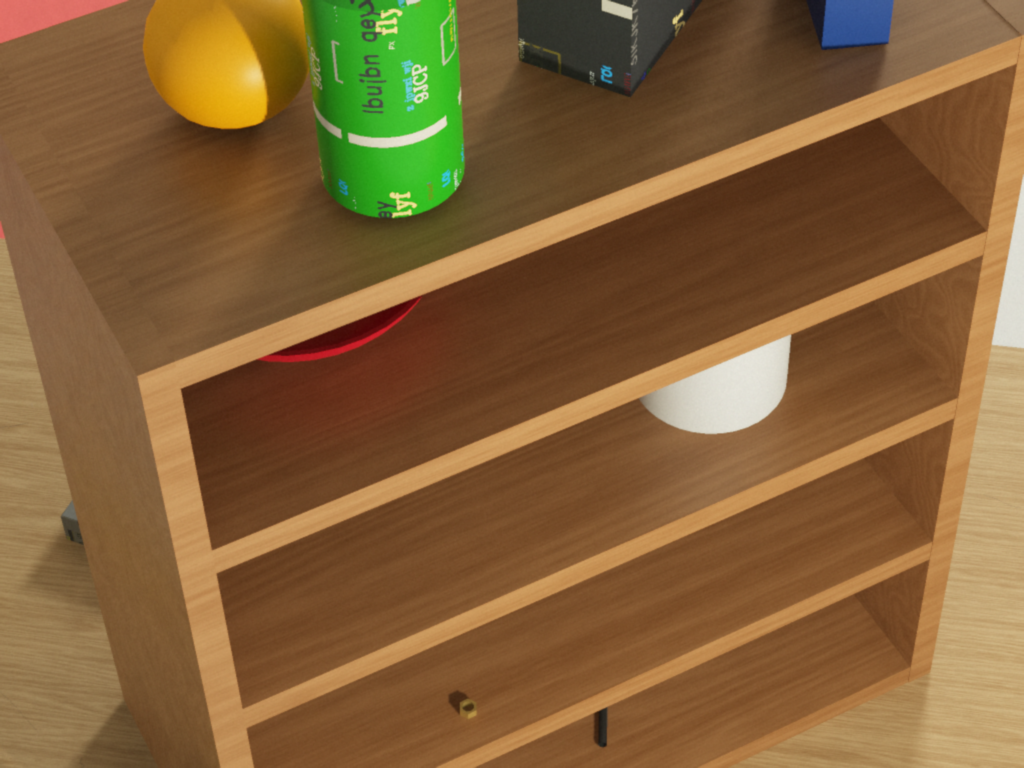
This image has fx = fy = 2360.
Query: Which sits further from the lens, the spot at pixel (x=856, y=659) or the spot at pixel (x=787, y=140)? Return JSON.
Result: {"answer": "spot at pixel (x=856, y=659)"}
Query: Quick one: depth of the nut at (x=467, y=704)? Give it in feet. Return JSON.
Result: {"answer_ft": 4.5}
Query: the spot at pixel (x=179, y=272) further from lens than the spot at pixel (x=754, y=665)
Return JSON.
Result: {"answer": false}
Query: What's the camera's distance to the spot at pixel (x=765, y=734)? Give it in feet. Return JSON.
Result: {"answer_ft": 5.0}
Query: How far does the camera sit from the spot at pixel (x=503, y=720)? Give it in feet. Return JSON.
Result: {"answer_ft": 4.5}
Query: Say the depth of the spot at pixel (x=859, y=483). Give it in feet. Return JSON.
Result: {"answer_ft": 4.9}
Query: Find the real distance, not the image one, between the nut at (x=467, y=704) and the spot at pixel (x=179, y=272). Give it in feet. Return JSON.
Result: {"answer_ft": 1.4}
